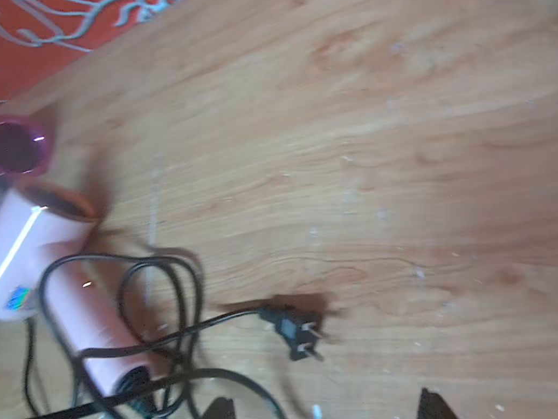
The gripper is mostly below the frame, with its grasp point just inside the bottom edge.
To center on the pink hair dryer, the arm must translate left.
